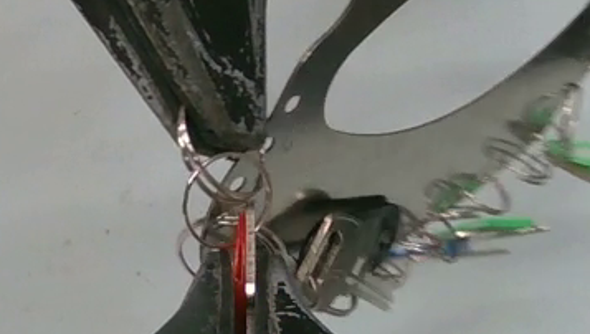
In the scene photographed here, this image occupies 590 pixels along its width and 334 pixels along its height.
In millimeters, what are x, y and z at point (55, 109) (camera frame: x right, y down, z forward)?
(-211, -50, 615)

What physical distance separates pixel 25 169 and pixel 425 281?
0.388 meters

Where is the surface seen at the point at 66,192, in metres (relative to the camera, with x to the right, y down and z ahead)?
(-0.201, 0.022, 0.614)

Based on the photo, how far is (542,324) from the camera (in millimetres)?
411

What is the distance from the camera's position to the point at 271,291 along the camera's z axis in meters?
0.118

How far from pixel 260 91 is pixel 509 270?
1.066 feet

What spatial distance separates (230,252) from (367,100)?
1.132 feet

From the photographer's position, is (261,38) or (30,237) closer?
(261,38)

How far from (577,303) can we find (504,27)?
16.3 centimetres

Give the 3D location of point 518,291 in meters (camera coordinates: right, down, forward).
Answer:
(0.128, 0.072, 0.418)

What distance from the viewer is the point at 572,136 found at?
39.8 cm

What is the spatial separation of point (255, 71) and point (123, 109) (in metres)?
0.464

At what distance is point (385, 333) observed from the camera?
0.462 m

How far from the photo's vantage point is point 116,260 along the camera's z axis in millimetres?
585

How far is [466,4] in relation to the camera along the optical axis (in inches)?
17.23

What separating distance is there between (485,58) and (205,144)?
0.334 metres

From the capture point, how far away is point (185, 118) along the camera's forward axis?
12.6 cm

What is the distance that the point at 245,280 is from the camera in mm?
123

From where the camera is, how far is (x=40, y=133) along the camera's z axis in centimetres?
62.7
